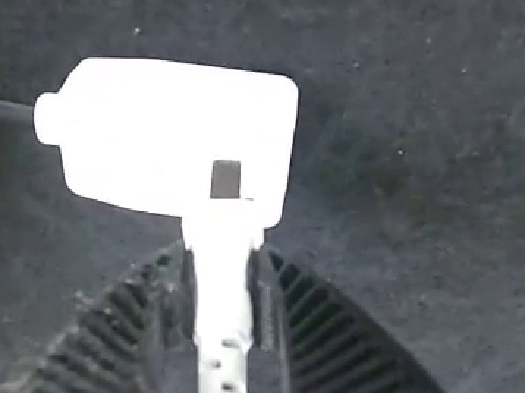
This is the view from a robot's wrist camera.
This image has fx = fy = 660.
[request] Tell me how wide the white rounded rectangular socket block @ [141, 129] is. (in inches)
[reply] 1.3 inches.
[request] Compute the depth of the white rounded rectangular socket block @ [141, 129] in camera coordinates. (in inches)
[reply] 5.4 inches.
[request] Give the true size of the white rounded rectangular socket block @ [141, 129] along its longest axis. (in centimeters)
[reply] 5.6 centimeters.
